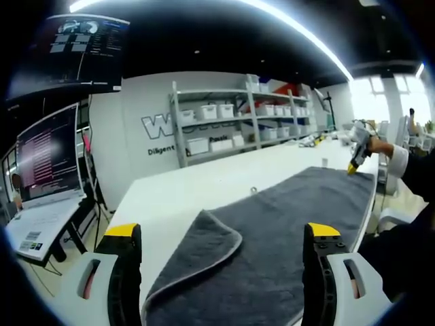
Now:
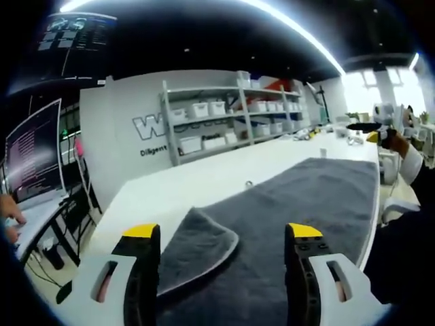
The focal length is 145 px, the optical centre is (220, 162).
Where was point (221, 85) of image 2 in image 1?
[231, 87]
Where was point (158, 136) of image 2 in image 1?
[166, 135]
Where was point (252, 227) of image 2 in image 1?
[254, 229]
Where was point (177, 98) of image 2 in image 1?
[187, 99]
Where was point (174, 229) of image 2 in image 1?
[185, 228]
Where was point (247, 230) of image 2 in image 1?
[250, 232]
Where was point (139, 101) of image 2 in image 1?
[148, 101]
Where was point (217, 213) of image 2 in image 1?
[224, 216]
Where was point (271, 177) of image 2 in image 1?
[274, 184]
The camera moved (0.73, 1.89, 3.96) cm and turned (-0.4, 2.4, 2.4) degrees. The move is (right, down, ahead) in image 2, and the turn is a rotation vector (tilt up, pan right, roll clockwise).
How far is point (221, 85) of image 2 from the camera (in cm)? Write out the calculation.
Same point in image 1: (231, 87)
Lens distortion: too large to triangulate
Depth by eye ≈ 322.7 cm
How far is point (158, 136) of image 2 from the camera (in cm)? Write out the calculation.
Same point in image 1: (166, 135)
Lens distortion: too large to triangulate
Depth by eye ≈ 258.8 cm
